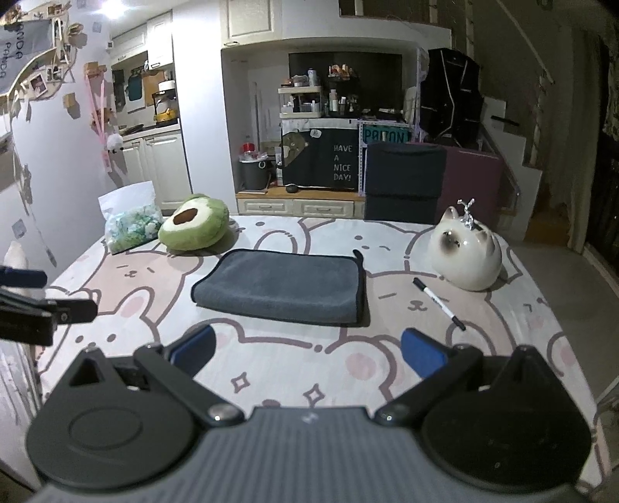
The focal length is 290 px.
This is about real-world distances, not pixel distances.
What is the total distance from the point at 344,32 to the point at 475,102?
3.333ft

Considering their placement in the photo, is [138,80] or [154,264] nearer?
[154,264]

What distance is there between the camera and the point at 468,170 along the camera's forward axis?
167.8cm

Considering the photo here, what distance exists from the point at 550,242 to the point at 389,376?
2762mm

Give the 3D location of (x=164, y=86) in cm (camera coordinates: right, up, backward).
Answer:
(-124.1, 152.1, -189.1)

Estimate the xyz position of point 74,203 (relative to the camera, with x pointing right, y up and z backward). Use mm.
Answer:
(-937, 238, -845)

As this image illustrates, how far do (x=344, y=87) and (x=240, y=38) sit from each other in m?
0.87

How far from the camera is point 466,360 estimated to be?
0.08m

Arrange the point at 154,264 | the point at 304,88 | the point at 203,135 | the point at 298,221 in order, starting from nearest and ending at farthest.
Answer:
1. the point at 154,264
2. the point at 298,221
3. the point at 304,88
4. the point at 203,135

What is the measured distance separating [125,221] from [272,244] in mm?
410

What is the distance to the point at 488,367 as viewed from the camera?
79 millimetres

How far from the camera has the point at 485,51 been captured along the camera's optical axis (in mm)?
1347

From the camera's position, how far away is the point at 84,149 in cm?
83.8

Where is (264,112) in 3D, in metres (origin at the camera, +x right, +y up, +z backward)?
(-0.401, 1.359, -2.316)

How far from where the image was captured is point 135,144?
2166 millimetres

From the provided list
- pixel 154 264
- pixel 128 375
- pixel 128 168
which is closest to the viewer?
pixel 128 375

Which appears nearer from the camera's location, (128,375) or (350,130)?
(128,375)

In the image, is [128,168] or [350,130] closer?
[350,130]

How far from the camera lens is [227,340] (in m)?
0.42

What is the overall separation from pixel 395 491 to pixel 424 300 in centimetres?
48.8

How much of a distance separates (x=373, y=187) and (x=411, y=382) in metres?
1.06

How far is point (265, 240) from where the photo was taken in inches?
26.29

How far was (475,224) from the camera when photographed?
1.591 feet
